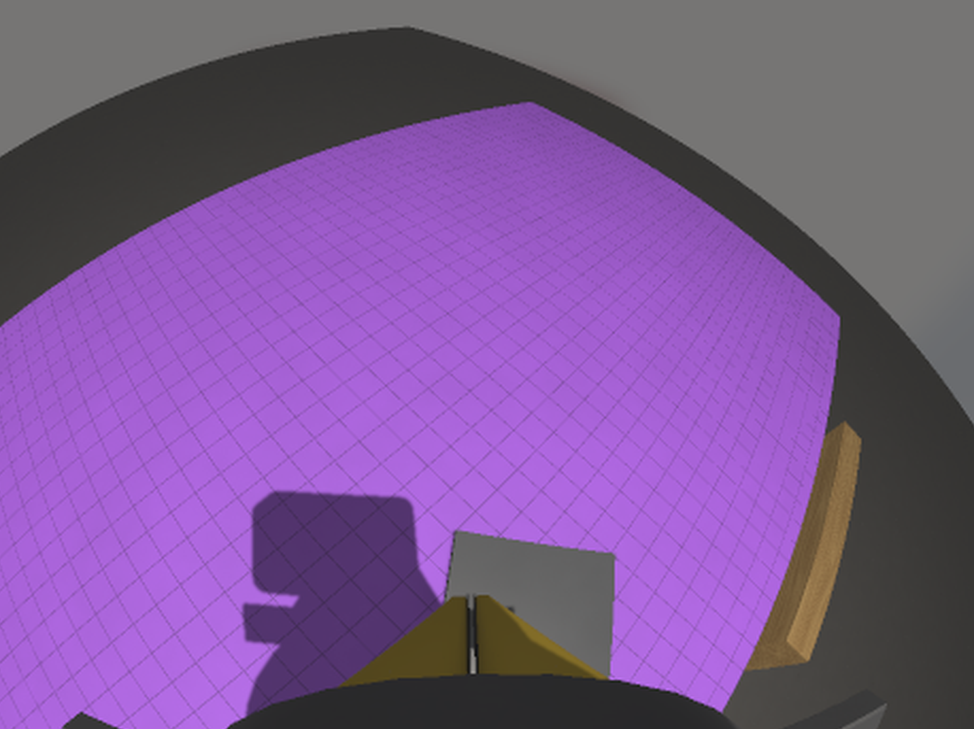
camera view, up or down, to get the fingers pointed at point 145,281
Tell me briefly.

Go up.

The tile at 541,589, left of the hand or right of it? Tell me briefly.

Right.

Is point 232,417 left or right of the gripper, and by how much? Tell me briefly.

Maybe 14.6 cm left.

Advance the TCP 20 cm along its approach direction: would it remain short of the tile at 541,589?

nope

what's the side-to-side gap from the fingers to point 145,281
Tell me briefly.

Just about 26.8 cm left.

Gripper needs to go left or right to reach point 573,428? Tell me briefly.

I'd say right.

gripper pushed 30 cm where it points... still short of point 232,417?

nope

